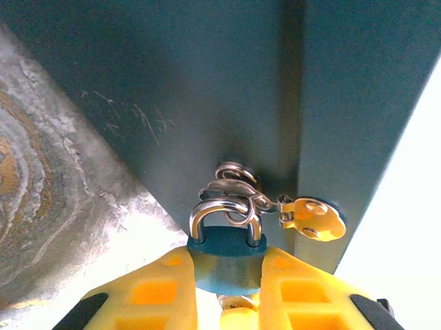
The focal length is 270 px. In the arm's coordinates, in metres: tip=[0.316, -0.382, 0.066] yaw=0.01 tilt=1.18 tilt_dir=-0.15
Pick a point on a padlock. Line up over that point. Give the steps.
Padlock: at (226, 246)
Spot straight below the gripper: (119, 226)
Offset right in the image ~ -0.002 m
Offset up in the image ~ 0.013 m, after correcting for the viewing angle (in raw pixels, the point is below the landing spot)
Image right, in the arm's axes = (cos(yaw), sin(yaw)) = (cos(0.01), sin(0.01)) = (1.000, 0.010)
Image up, in the arm's axes = (-sin(yaw), cos(yaw)) = (-0.010, 1.000)
Move = offset right * image right + offset up * image up = -0.002 * (1.000, 0.010) + 0.013 * (-0.010, 1.000) = (-0.002, 0.013) m
Goal = tip + move = (0.316, -0.382) + (-0.002, 0.013) = (0.314, -0.369) m
Distance to move = sqrt((-0.002)**2 + 0.013**2) = 0.013 m
Lined up to begin with (within 0.02 m)? 0.013 < 0.02, so yes
